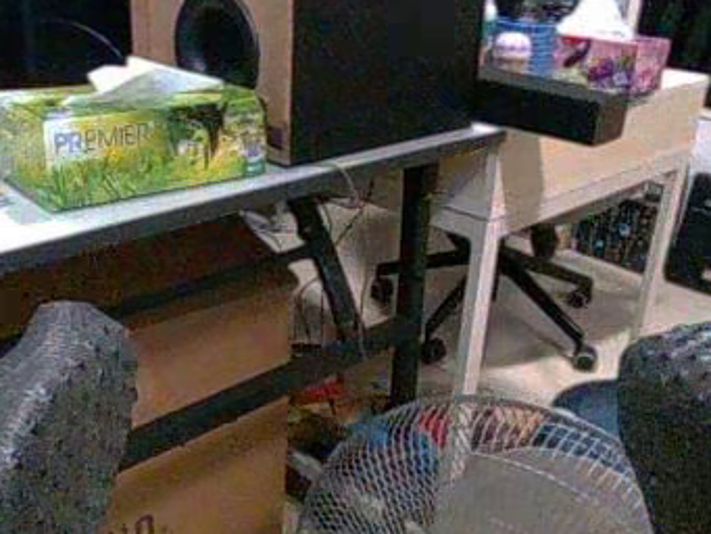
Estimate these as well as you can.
The distance between the lens and pixel (232,259) is 994 millimeters.
Pixel (232,259) and pixel (232,493) are 309 millimeters apart.
Going straight from pixel (228,505) to pixel (69,311) covers 1032 millimeters.
Pixel (180,345) and pixel (353,491) are 249 millimeters apart.
The distance from the camera to pixel (232,493) exceeds that to pixel (463,5) by 200 millimeters.
Looking at pixel (228,505) and pixel (180,345), what sits nearer the lens is pixel (180,345).
Pixel (69,311) appears at a camera distance of 97 millimeters.
